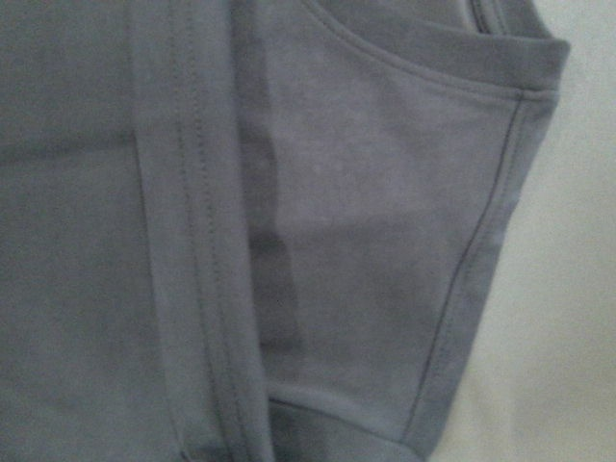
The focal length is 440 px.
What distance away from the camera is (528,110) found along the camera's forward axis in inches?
6.39

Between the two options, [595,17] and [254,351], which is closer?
[254,351]

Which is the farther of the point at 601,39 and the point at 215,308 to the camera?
the point at 601,39

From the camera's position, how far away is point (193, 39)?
14.7cm

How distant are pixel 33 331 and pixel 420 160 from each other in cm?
14.4

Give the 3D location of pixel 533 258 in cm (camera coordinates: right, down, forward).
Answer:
(8.1, 1.0, 16.1)

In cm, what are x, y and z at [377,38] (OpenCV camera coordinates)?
(2.4, -6.8, 15.8)

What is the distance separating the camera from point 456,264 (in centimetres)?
15.7

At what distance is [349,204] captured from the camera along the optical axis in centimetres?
15.3

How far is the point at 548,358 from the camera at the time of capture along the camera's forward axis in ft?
0.523

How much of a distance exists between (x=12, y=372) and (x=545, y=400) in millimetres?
184

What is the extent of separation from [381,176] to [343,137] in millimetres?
19

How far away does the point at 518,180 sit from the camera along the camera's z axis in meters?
0.161

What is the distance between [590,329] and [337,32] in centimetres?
14.1

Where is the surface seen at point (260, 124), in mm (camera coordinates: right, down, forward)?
(-17, -36, 152)

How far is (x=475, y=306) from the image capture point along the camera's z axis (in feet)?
0.515

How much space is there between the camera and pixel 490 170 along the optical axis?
160 mm

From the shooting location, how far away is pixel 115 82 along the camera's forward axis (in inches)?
5.84

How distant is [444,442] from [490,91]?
125mm

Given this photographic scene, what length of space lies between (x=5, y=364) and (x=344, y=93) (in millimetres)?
146
